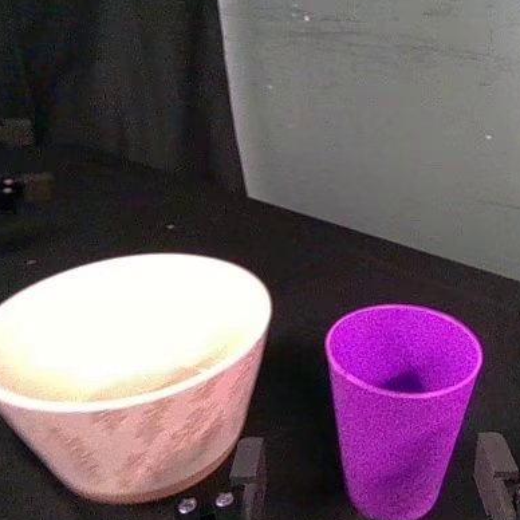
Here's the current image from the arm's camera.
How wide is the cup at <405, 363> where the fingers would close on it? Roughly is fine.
2 in
